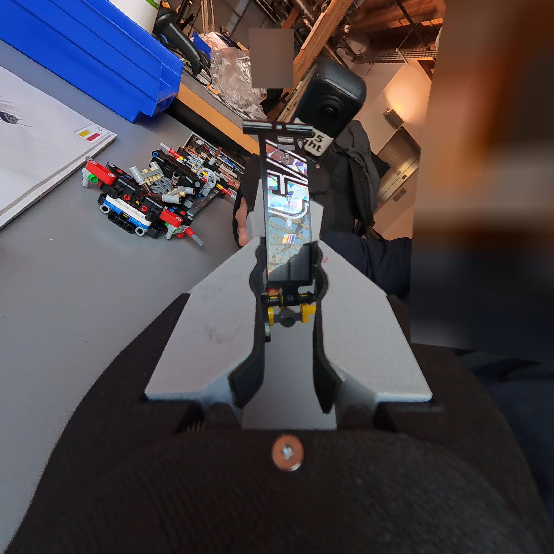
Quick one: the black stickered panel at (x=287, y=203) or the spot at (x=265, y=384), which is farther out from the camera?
spot at (x=265, y=384)

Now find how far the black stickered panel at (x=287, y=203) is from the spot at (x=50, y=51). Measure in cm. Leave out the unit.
44.9

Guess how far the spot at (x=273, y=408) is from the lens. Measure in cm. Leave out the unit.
20.3

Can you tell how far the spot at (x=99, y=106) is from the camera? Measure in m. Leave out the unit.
0.385

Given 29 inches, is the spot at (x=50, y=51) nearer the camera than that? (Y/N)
Y

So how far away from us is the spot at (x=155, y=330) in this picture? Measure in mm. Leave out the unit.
83

